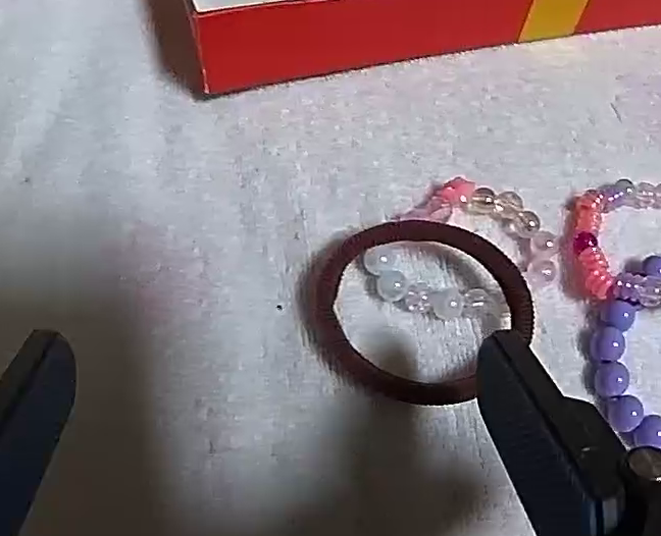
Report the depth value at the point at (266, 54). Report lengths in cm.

18.1 centimeters

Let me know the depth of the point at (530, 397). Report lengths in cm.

9.8 centimeters

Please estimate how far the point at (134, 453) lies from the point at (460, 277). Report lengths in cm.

9.2 centimeters

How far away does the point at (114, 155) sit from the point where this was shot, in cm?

17.9 centimeters

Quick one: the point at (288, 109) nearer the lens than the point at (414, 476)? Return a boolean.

false

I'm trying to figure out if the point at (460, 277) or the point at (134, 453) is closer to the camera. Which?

the point at (134, 453)

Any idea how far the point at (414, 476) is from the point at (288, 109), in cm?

11.5 centimeters

